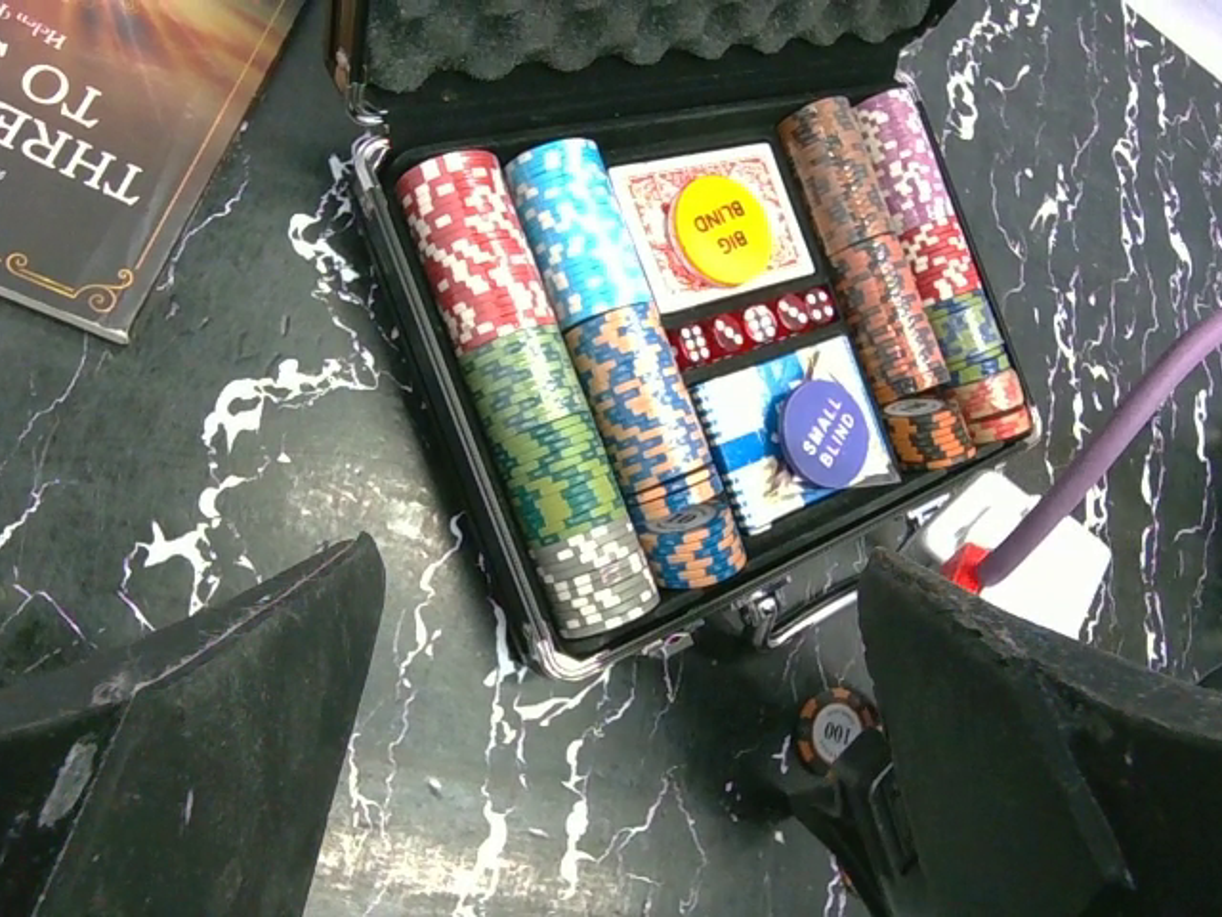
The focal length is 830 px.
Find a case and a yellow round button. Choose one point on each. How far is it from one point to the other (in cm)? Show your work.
Case: at (673, 86), depth ≈ 34.5 cm
Yellow round button: at (716, 214), depth ≈ 35.2 cm
Offset in the image plane ≈ 5.5 cm
Depth offset = 35.2 - 34.5 = 0.7 cm
Total distance = √(offset in the image plane² + depth offset²) = √(5.5² + 0.7²) = 5.5 cm
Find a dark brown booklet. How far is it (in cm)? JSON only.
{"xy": [37, 115], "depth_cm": 26.5}
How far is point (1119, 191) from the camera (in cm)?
55.9
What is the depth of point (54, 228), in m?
0.263
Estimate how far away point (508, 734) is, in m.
0.314
